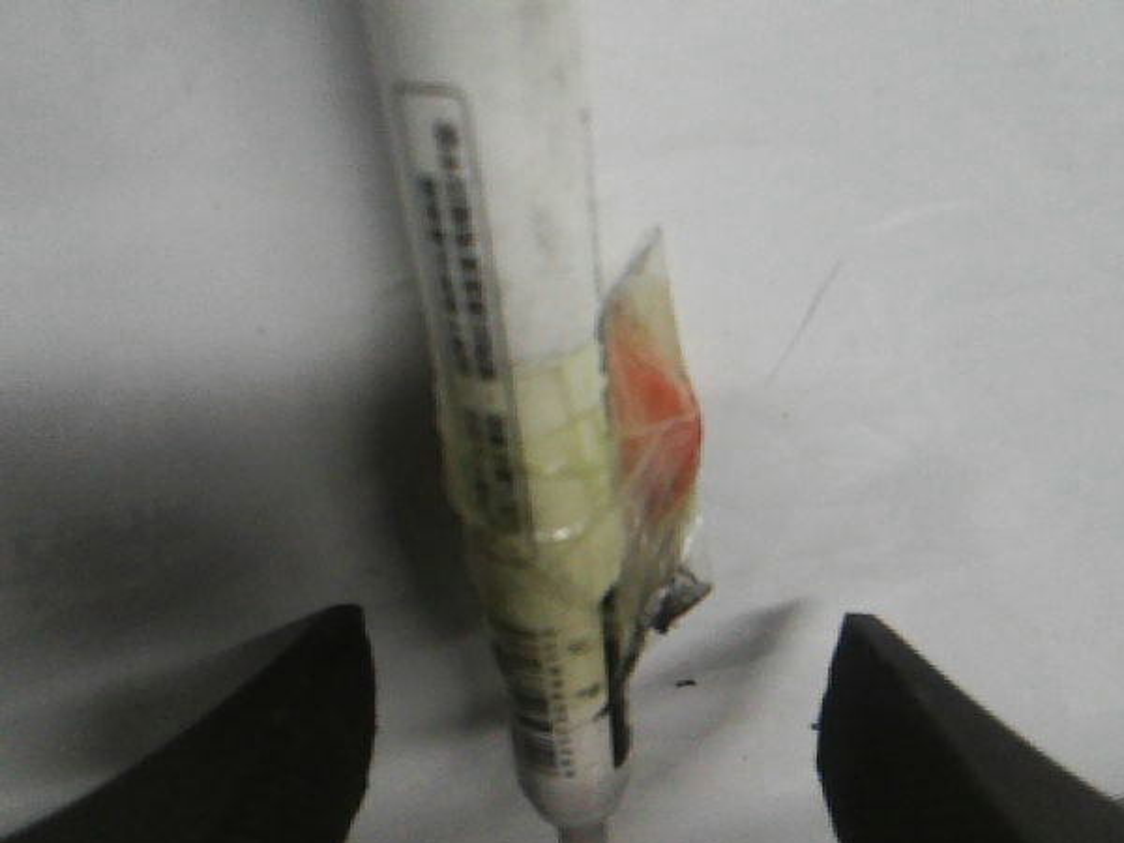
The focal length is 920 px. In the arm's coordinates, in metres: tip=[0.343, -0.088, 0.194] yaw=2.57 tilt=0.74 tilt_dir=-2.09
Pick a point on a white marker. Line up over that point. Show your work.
White marker: pixel (480, 75)
Where the gripper would land: (597, 674)
Gap right in the image ~ -0.007 m
Gap up in the image ~ 0.031 m
Image right, in the arm's axes = (cos(yaw), sin(yaw)) = (cos(2.57), sin(2.57)) = (-0.841, 0.541)
Image up, in the arm's axes = (-sin(yaw), cos(yaw)) = (-0.541, -0.841)
Move = gap right * image right + gap up * image up = -0.007 * (-0.841, 0.541) + 0.031 * (-0.541, -0.841) = (-0.011, -0.030) m
Target = tip + move = (0.343, -0.088) + (-0.011, -0.030) = (0.332, -0.118) m
Length of the move = sqrt((-0.011)**2 + (-0.030)**2) = 0.032 m
Already lined up (within 0.02 m)? 0.032 >= 0.02, so no
